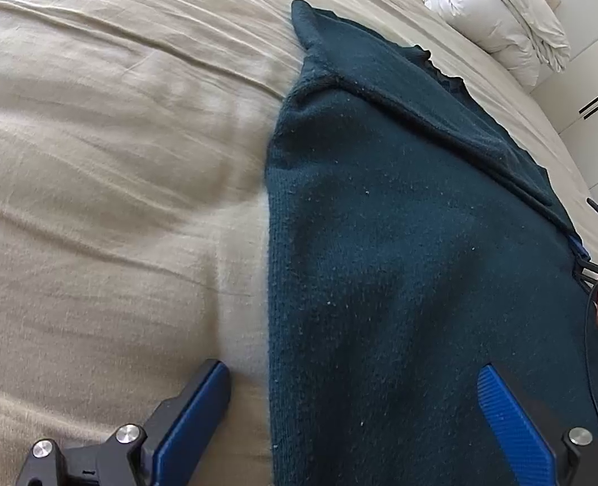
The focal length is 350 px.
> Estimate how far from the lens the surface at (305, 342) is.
approximately 4.9 inches
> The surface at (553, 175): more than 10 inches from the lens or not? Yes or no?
yes
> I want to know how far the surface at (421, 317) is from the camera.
approximately 6.4 inches
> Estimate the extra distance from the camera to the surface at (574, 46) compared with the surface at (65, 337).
approximately 58.7 inches
